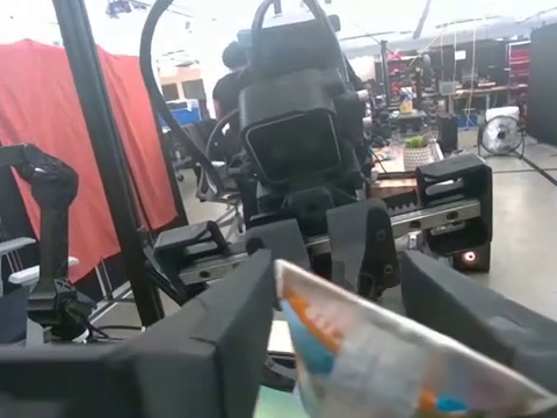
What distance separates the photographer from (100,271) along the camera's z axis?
281.7cm

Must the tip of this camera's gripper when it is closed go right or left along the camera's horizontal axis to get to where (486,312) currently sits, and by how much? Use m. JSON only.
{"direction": "right", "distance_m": 0.019}

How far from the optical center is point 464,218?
0.20m

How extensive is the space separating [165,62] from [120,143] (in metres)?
5.16

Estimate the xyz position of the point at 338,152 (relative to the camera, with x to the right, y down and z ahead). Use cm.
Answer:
(3.5, -3.2, 21.4)

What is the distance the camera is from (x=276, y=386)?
23.33 inches

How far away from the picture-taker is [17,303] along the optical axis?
1.62 metres

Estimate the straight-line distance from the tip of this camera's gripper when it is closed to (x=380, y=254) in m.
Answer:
0.10

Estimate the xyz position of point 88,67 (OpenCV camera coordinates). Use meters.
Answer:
(-0.280, -0.209, 0.573)

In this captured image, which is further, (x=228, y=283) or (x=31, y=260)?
(x=31, y=260)

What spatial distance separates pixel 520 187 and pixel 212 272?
4.77m

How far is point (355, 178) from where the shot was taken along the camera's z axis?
22.1cm

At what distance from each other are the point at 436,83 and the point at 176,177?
3883 mm

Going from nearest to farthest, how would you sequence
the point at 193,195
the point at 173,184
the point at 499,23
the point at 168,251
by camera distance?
the point at 168,251 < the point at 173,184 < the point at 193,195 < the point at 499,23

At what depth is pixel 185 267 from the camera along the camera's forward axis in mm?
235

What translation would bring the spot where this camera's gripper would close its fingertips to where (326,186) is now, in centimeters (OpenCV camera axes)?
(1.0, -3.1, 11.3)

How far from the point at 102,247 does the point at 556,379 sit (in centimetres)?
304.1

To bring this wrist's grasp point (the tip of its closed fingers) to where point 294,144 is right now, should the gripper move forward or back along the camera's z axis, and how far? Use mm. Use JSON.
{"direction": "forward", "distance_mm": 101}

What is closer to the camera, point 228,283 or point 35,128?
point 228,283

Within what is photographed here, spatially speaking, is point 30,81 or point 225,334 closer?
point 225,334

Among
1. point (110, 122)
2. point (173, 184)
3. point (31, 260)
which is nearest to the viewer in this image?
point (110, 122)

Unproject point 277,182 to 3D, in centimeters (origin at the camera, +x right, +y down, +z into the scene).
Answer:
(0.0, -1.6, 22.4)

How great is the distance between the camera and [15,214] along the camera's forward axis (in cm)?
216.2

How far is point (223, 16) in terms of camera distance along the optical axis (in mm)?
5264

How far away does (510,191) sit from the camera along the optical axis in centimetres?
400.5

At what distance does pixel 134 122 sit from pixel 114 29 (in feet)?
4.11

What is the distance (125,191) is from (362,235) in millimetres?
523
